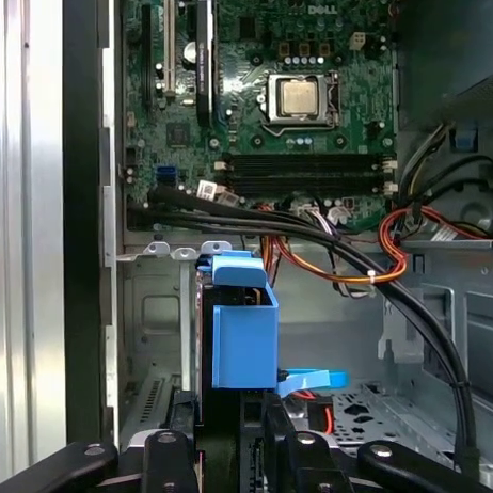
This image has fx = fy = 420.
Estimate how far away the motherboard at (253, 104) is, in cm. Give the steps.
Real size ≈ 24.4 cm
Opposite edges: (126, 104), (393, 104)
Size in pixels = 393 − 126 = 267 px
Depth = focal length × real size ÷ size in pixels = 420 × 24.4 ÷ 267 = 38.4 cm
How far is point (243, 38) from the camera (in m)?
0.383
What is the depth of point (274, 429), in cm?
11.8
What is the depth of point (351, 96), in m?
0.384
